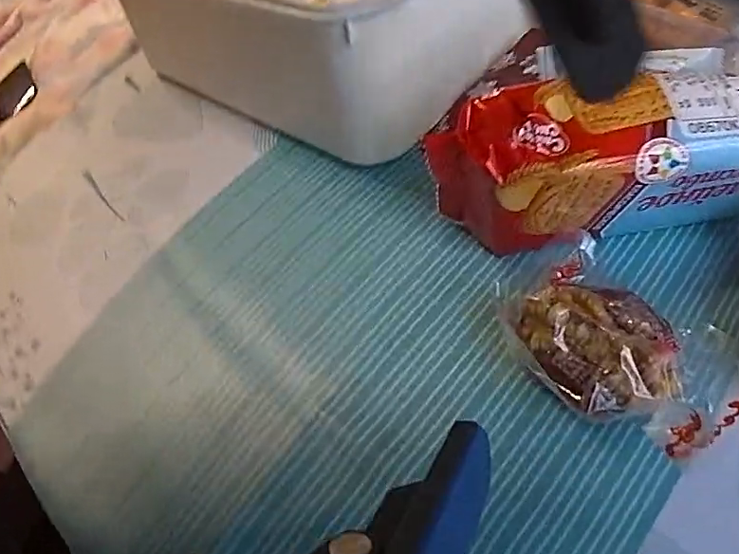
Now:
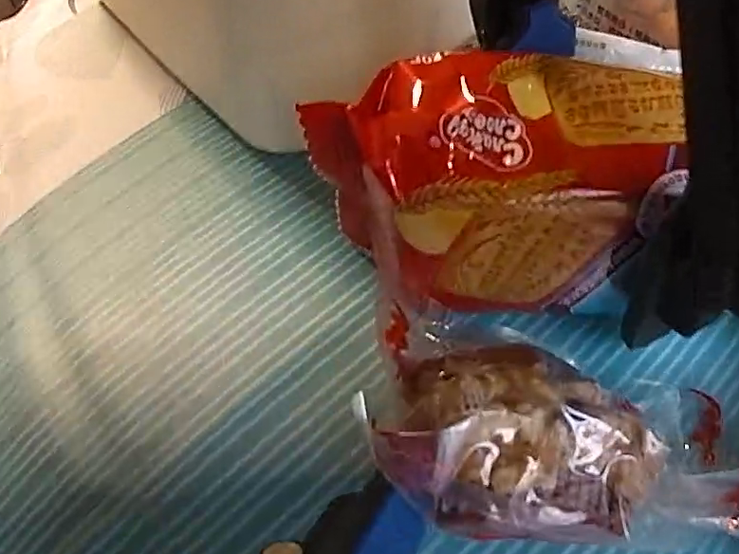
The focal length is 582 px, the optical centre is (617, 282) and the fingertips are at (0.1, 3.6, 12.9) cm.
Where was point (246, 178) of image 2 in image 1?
[351, 187]
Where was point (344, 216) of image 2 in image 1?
[444, 199]
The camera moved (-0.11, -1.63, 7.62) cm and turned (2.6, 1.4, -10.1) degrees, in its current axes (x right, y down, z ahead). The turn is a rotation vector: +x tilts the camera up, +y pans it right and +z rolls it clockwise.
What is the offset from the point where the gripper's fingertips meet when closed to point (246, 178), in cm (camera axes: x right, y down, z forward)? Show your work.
Match in image 1: (351, 187)
Lens distortion: too large to triangulate
Depth by eye ≈ 15.1 cm
Right of the camera ≈ -11.5 cm
Down from the camera ≈ -3.2 cm
From the fingertips = (right, down, depth) - fingertips = (-11.5, -3.2, 15.1) - (0.1, 3.6, 12.9) = (-11.6, -6.8, 2.2) cm
If I closed now, would that point be between the fingertips? no
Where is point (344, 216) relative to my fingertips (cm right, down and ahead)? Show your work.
Match in image 1: (444, 199)
Lens distortion: too large to triangulate
Depth by eye ≈ 11.3 cm
Right of the camera ≈ -5.8 cm
Down from the camera ≈ -1.4 cm
From the fingertips = (right, down, depth) - fingertips = (-5.8, -1.4, 11.3) - (0.1, 3.6, 12.9) = (-5.9, -5.0, -1.6) cm
If I closed now, would that point be between the fingertips? no
